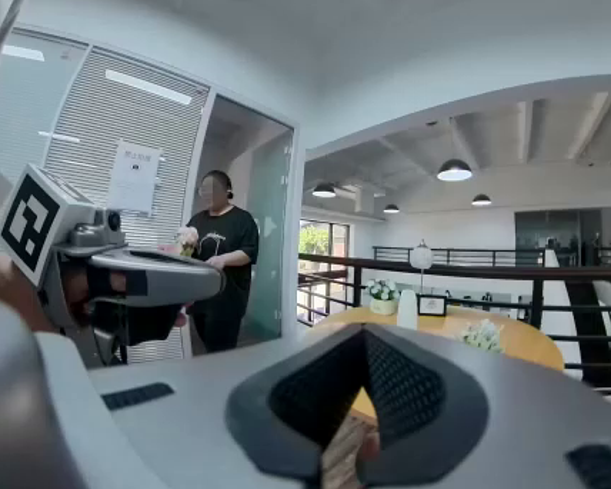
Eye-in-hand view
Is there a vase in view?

yes

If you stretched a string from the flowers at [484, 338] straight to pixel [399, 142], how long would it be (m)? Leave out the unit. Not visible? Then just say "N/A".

4.64

